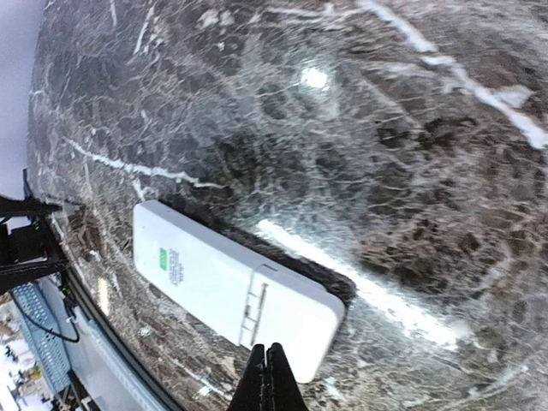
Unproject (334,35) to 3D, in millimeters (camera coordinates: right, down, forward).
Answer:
(29, -72, 108)

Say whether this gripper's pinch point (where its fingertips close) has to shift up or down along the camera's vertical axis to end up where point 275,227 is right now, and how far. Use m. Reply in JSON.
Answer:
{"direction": "up", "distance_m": 0.042}

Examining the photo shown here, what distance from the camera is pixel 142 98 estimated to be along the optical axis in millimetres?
188

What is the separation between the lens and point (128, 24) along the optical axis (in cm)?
18.9

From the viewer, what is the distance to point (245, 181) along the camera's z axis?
0.15m

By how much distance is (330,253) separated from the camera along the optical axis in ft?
0.42

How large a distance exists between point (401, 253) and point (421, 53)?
3.15 inches

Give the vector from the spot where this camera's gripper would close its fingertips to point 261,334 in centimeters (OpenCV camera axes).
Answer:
(-0.3, 1.3, 4.5)

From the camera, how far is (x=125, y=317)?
27.4 centimetres

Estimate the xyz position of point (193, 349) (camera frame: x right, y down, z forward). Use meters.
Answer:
(-0.058, 0.114, 0.209)

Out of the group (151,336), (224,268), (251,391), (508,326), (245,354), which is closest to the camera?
(251,391)

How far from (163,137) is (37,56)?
446 mm

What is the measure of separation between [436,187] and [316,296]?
0.221 feet

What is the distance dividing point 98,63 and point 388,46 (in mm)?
251

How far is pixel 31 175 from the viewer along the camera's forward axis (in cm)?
45.0

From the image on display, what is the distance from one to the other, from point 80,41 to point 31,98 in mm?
281

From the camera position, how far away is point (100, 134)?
0.766ft

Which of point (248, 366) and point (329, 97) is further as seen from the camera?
point (329, 97)

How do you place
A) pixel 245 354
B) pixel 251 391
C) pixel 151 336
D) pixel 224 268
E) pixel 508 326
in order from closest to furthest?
1. pixel 251 391
2. pixel 508 326
3. pixel 224 268
4. pixel 245 354
5. pixel 151 336

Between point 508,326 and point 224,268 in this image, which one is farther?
point 224,268

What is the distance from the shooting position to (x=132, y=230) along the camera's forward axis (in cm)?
22.5

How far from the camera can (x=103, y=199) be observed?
0.25 metres

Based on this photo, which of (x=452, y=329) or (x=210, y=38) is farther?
(x=210, y=38)

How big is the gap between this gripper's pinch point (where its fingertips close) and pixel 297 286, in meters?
0.04

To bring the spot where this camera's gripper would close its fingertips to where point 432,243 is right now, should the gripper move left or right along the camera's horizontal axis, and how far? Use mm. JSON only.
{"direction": "right", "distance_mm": 65}

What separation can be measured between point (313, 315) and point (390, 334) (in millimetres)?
38

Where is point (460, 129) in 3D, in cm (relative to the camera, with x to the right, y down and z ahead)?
(7.1, -2.8, 8.9)
